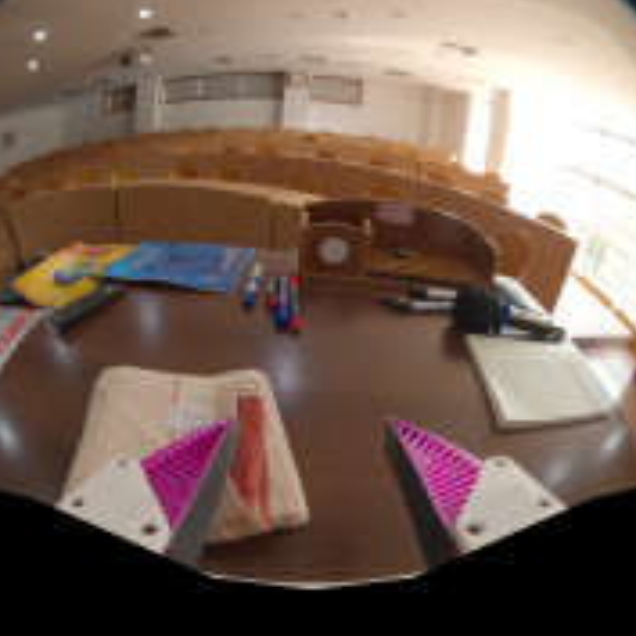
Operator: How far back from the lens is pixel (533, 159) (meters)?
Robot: 3.782 m
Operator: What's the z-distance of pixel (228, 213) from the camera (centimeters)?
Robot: 201.1 cm
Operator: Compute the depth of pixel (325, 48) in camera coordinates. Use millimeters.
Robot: 3296 mm
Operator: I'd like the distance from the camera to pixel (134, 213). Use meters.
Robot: 2.289 m
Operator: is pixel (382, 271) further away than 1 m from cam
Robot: no
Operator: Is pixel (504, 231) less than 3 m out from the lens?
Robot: yes
